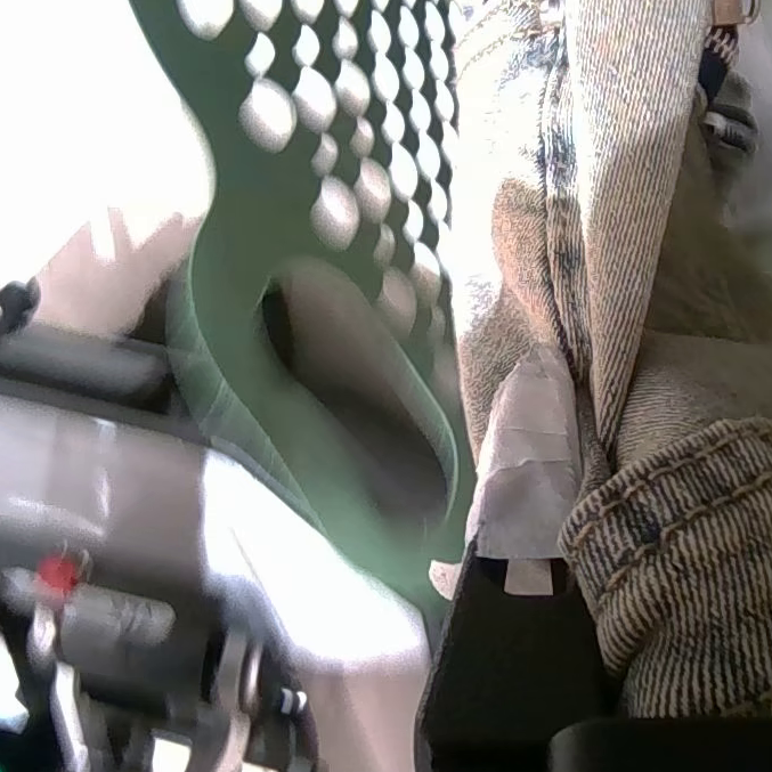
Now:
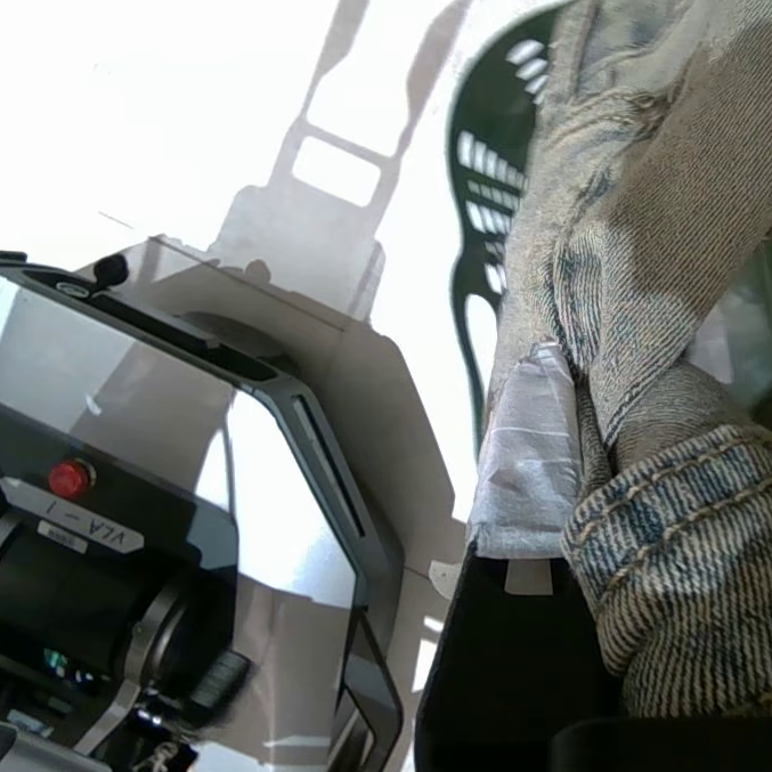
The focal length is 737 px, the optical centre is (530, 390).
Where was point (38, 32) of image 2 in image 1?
out of view
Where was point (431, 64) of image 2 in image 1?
out of view
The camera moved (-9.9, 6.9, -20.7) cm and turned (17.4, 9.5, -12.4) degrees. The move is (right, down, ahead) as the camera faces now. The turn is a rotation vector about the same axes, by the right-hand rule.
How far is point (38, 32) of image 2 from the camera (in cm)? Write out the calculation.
In image 1: out of view, so can't triangulate
Depth by eye ≈ 73.0 cm
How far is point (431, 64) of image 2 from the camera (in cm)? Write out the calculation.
In image 1: out of view, so can't triangulate
Depth by eye ≈ 70.0 cm
